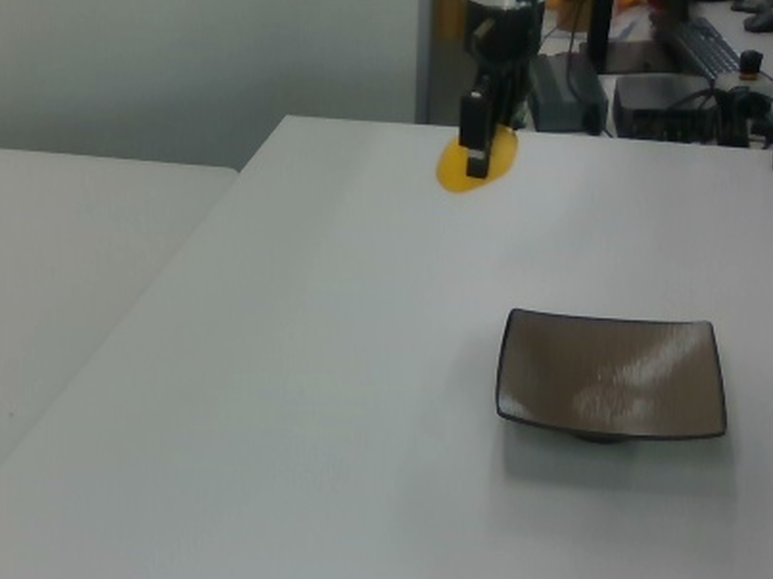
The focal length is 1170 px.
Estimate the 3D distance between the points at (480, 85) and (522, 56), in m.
0.046
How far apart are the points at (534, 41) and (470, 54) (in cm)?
6.0
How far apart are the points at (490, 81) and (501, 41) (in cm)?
4.2
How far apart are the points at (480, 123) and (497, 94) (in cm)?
3.7
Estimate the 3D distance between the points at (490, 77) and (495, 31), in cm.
4.5
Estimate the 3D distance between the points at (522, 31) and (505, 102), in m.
0.074
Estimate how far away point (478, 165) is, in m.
1.190
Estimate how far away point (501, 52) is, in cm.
111.2
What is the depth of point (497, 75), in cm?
113.0
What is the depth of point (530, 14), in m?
1.103
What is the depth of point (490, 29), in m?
1.105
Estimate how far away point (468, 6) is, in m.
1.125
